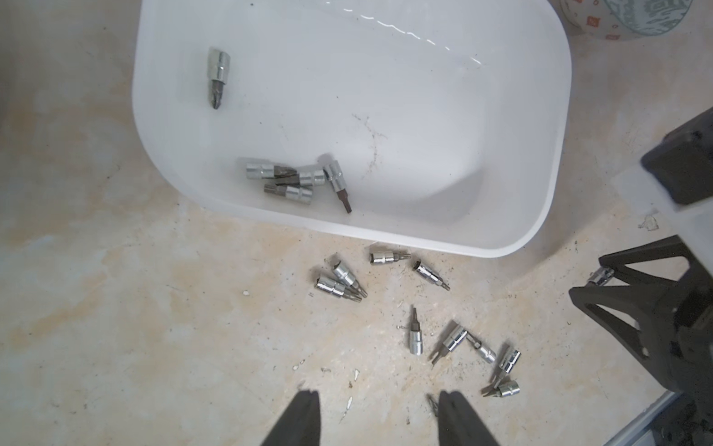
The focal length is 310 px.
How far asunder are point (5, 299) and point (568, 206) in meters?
0.42

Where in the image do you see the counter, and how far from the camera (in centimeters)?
(112, 316), 20.0 centimeters

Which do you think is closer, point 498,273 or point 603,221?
point 498,273

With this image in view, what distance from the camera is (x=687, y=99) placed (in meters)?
0.32

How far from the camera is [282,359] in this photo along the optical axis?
0.23 meters

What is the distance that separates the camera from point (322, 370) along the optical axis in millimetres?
235

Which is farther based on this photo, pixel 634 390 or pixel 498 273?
pixel 634 390

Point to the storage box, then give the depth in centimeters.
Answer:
[395,102], 23.6 centimeters

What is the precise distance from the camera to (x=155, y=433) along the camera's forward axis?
0.688ft

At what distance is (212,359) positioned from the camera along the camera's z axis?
0.22m

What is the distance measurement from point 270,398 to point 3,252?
18.2cm

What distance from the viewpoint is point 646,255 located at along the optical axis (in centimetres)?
21.3

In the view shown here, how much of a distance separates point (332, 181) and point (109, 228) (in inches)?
5.66

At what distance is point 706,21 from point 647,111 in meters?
0.13

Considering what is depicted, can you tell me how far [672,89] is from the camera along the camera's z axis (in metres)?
0.31

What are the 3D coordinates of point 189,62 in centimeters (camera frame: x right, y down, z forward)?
(-10.8, -9.7, 20.1)

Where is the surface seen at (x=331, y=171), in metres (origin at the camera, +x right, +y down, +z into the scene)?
(-0.018, -0.035, 0.224)

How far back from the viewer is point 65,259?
0.19 metres

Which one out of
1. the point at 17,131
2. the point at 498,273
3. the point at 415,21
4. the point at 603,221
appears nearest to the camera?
the point at 17,131
